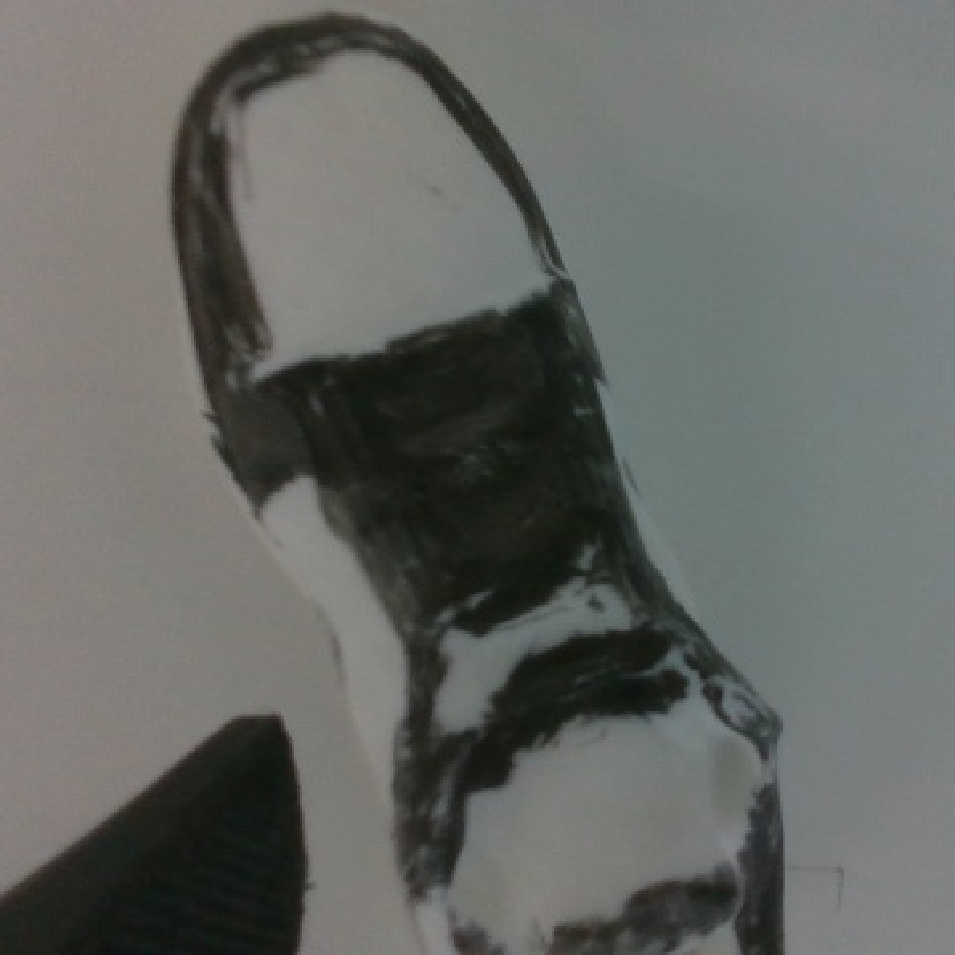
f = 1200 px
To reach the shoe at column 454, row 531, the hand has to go left.
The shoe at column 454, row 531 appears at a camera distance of 0.138 metres.
